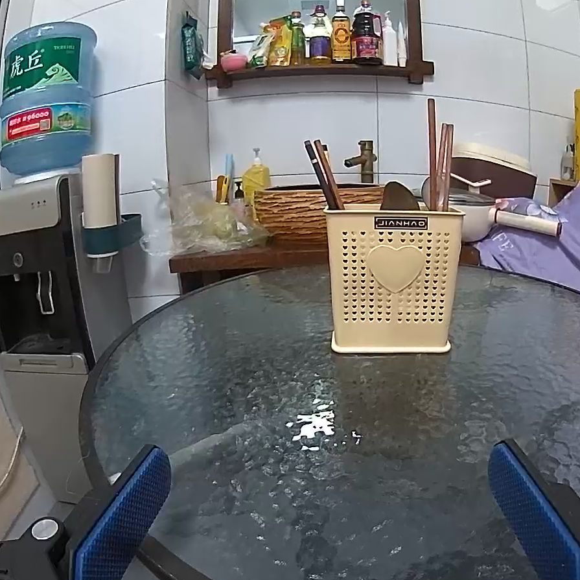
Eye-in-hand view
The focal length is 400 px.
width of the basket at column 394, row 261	130 mm.
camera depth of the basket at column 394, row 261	391 mm.
